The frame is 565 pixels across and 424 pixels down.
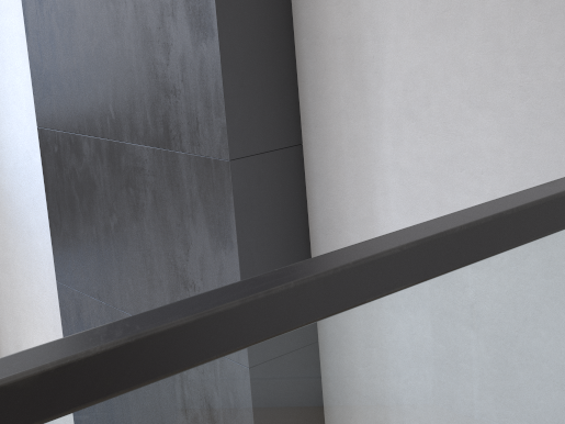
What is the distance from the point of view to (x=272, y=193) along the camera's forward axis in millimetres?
3376

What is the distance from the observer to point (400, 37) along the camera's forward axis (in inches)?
116

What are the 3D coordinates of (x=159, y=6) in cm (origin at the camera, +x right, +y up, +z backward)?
(-43, 72, -337)

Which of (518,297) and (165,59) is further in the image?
(165,59)

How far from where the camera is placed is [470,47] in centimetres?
275

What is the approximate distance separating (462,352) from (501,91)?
163 cm

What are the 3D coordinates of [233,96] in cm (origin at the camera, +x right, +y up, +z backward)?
(-16, 38, -321)

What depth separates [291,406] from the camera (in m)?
1.03

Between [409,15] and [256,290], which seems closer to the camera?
[256,290]

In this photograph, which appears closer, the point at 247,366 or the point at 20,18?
the point at 247,366

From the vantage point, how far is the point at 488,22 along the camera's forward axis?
268cm

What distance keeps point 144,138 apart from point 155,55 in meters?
0.35

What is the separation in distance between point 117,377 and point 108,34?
118 inches

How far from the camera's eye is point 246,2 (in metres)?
3.19

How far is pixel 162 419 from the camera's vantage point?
93 centimetres

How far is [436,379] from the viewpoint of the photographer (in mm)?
1170

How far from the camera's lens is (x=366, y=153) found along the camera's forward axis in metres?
3.18

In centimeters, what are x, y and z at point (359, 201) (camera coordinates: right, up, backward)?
(26, 4, -326)

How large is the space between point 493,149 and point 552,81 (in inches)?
11.4

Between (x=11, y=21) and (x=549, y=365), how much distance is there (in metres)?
4.40

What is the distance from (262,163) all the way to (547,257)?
2.10m

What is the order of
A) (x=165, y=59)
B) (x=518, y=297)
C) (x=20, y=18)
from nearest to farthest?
(x=518, y=297) → (x=165, y=59) → (x=20, y=18)

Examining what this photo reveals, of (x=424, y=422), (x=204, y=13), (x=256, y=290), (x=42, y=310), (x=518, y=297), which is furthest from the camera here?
(x=42, y=310)
